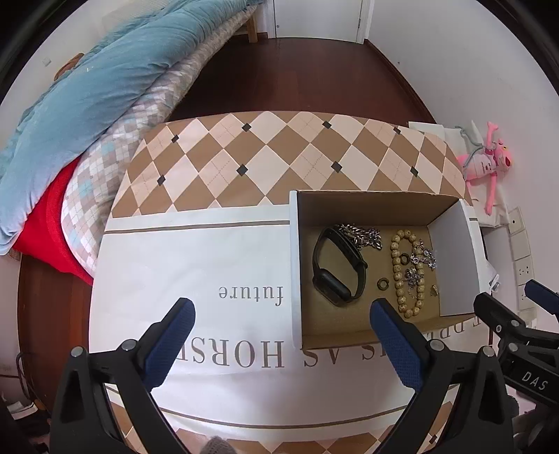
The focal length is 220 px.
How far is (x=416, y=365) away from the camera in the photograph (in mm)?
58

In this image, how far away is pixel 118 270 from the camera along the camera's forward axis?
222 millimetres

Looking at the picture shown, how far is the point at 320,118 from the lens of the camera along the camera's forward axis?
294mm

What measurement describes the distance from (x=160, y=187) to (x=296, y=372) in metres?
0.287

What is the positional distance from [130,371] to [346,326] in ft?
0.630

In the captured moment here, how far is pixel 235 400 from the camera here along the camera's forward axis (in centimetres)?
17.1

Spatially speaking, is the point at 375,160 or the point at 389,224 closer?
the point at 389,224

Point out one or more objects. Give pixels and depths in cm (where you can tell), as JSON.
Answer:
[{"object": "silver chain", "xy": [365, 236]}, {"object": "wooden bead bracelet", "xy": [407, 272]}, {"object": "black wristband watch", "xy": [337, 267], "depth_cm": 21.5}, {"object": "chequered table", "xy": [280, 154], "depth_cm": 27.1}, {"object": "open cardboard box", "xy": [295, 265], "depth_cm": 14.7}]

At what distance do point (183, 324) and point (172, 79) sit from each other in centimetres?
59.3

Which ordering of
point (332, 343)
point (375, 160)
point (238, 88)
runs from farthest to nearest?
point (238, 88)
point (375, 160)
point (332, 343)

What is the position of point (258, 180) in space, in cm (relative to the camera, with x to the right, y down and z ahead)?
(-2.8, -7.1, 25.7)

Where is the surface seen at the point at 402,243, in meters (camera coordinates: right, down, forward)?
(0.141, 0.007, 0.221)

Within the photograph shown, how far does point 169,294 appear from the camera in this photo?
0.695 ft

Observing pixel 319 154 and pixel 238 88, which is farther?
pixel 238 88

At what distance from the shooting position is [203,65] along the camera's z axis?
50.4 cm

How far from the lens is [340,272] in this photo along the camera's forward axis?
0.213 meters

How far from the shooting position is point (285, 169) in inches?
10.30

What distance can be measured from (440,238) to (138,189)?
410mm
